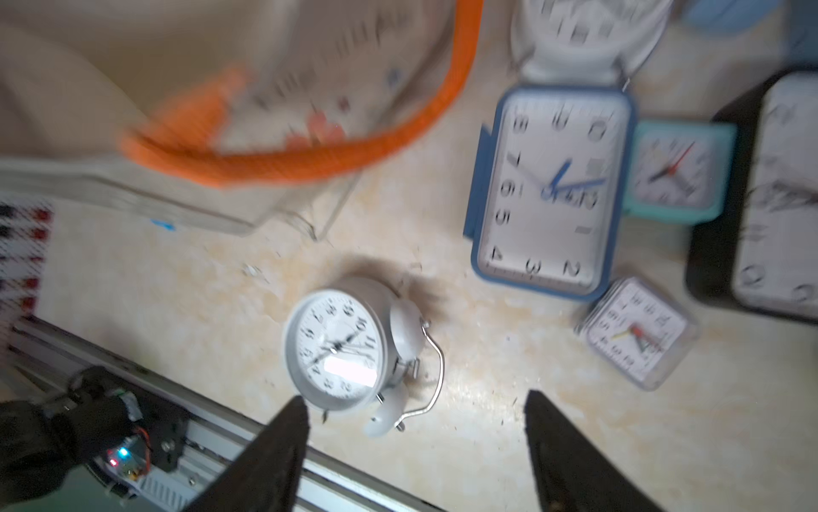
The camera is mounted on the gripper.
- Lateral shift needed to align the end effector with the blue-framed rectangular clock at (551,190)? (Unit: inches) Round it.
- 4 in to the right.
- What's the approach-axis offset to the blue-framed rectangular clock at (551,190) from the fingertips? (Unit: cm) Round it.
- 16 cm.
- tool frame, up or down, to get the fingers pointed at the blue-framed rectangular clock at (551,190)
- Up.
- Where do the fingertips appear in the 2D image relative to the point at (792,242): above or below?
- Below.
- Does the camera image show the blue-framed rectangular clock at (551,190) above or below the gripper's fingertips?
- Above.
